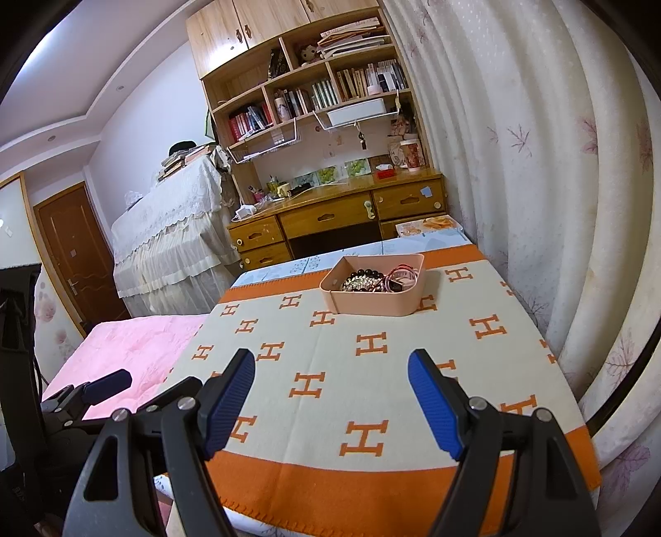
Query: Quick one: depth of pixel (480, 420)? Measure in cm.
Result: Approximately 6.3 cm
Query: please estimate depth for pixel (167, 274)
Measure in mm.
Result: Approximately 1510 mm
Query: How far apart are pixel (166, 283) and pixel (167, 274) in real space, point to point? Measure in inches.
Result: Approximately 3.2 in
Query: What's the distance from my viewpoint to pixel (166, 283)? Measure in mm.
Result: Approximately 1543 mm
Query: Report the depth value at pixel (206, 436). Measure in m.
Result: Approximately 0.062 m
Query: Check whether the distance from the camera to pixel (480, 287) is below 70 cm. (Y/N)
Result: Y
